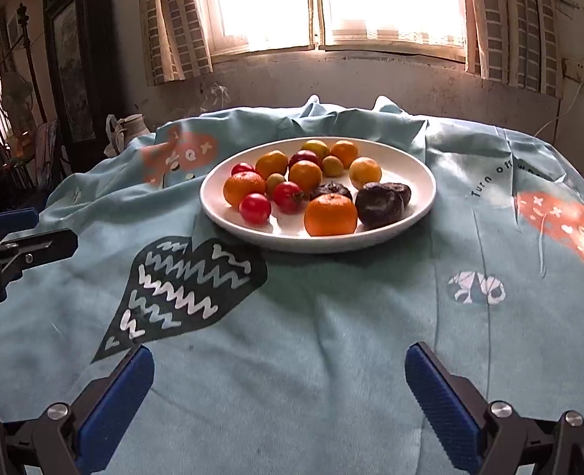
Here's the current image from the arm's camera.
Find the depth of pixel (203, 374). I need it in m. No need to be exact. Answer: That's 0.18 meters.
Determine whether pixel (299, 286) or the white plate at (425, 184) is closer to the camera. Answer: Pixel (299, 286) is in front.
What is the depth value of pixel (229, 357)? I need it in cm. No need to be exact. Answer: Maybe 19 centimeters.
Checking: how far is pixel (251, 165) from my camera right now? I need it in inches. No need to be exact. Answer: Around 16 inches.
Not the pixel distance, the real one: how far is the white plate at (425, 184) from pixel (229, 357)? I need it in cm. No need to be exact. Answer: Close to 26 centimeters.
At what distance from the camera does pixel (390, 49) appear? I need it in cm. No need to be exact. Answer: Around 87 centimeters.
